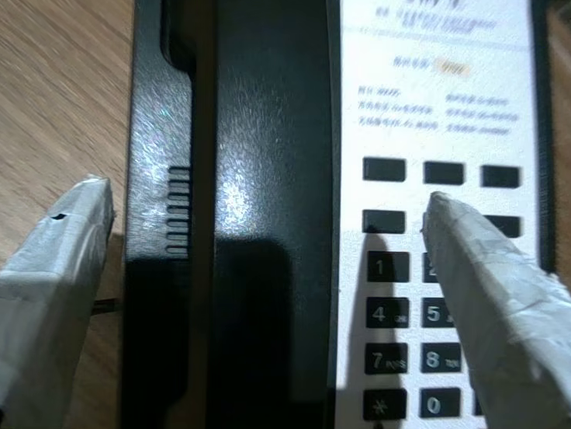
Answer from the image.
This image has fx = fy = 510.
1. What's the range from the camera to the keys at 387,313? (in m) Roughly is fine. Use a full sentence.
The keys at 387,313 has a depth from the camera of 0.17 metres.
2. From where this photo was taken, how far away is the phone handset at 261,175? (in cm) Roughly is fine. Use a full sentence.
The range from the camera to the phone handset at 261,175 is 14 centimetres.
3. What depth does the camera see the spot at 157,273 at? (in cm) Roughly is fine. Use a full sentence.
The spot at 157,273 has a depth from the camera of 15 centimetres.
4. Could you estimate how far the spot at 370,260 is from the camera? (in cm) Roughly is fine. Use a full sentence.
Seen from the camera, the spot at 370,260 lies at a depth of 16 centimetres.
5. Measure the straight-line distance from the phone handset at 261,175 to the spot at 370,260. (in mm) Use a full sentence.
distance from the phone handset at 261,175 to the spot at 370,260 is roughly 47 millimetres
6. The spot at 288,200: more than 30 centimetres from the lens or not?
No
